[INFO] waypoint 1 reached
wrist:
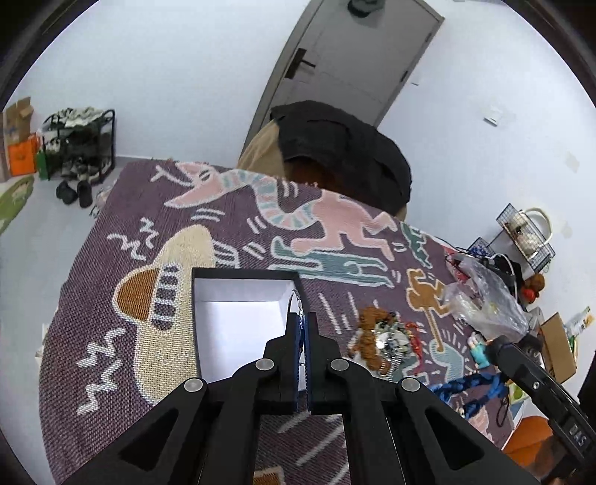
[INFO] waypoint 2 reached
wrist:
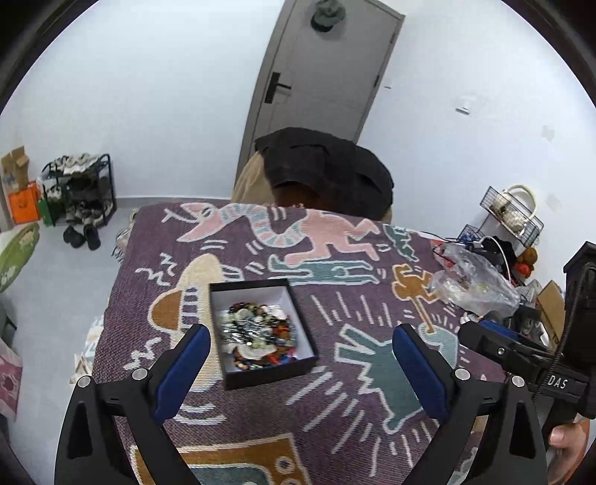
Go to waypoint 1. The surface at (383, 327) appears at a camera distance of 283 mm.
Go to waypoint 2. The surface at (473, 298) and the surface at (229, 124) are 1612 mm apart.
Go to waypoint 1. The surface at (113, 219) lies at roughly 224 mm from the camera.
